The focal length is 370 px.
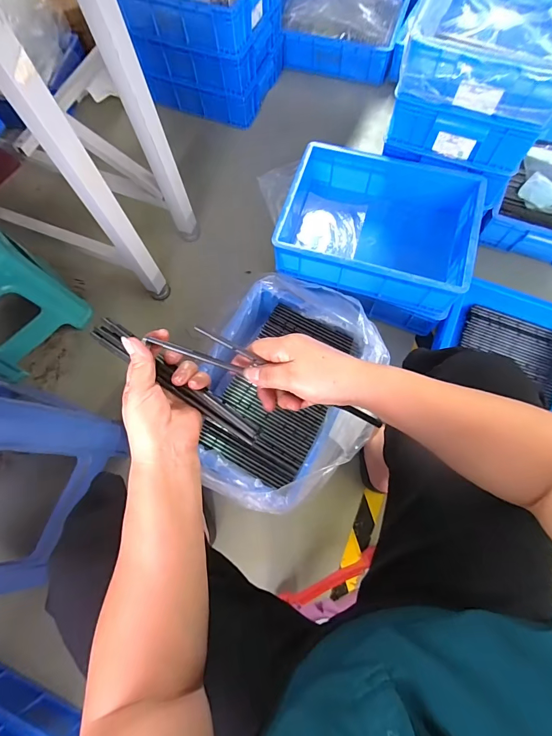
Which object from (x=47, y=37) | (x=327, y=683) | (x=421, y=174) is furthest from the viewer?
(x=47, y=37)

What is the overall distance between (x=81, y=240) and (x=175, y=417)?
33.92 inches

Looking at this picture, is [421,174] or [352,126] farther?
[352,126]

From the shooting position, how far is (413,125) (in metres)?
0.827

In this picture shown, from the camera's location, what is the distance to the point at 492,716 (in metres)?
0.186

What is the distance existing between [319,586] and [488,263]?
979 millimetres

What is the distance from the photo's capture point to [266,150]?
4.109ft

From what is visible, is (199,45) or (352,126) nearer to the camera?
(199,45)

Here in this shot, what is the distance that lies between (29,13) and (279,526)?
1.620m

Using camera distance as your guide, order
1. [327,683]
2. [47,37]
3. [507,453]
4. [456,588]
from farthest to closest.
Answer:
[47,37]
[456,588]
[507,453]
[327,683]

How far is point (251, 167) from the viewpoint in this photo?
4.122 ft

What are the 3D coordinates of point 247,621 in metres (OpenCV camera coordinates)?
(-0.034, 0.299, 0.434)

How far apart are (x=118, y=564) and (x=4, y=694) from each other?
65.7cm

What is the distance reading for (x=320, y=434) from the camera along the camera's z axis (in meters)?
0.747

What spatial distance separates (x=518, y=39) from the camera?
2.701 feet

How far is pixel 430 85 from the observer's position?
0.736 meters

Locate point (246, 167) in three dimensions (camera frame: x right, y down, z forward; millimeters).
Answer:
(-99, -684, 1254)

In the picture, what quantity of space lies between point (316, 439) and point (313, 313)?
0.280 m

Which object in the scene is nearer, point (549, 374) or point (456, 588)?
point (456, 588)

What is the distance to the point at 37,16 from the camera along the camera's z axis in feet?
3.649

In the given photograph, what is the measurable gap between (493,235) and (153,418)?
1.045 m

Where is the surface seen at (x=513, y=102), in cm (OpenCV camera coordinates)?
(46.8, -52.2, 72.2)

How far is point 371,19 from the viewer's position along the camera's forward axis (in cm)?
116.7
